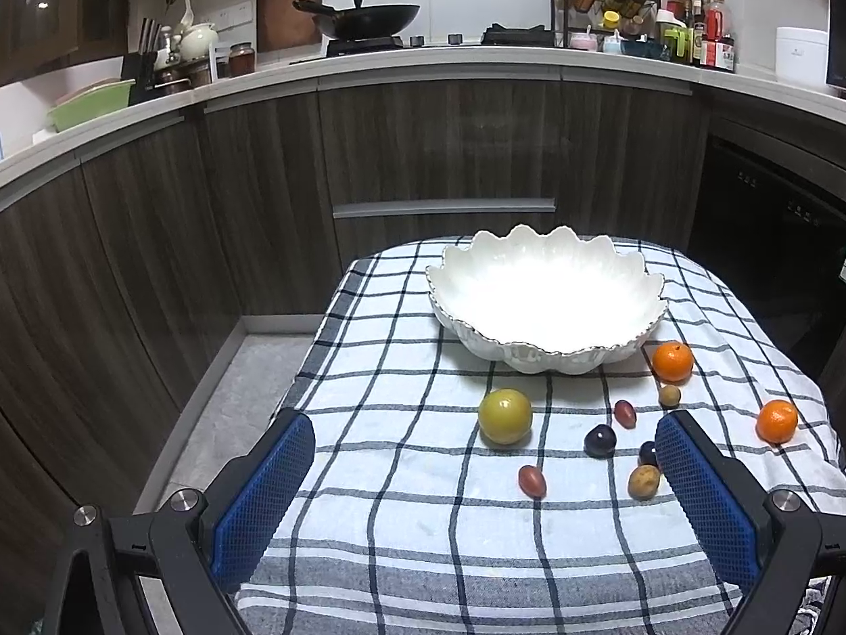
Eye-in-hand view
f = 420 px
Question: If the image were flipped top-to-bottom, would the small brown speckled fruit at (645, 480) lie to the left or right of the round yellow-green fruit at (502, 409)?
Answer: right

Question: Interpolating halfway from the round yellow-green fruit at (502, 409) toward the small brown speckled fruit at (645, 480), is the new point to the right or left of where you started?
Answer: right

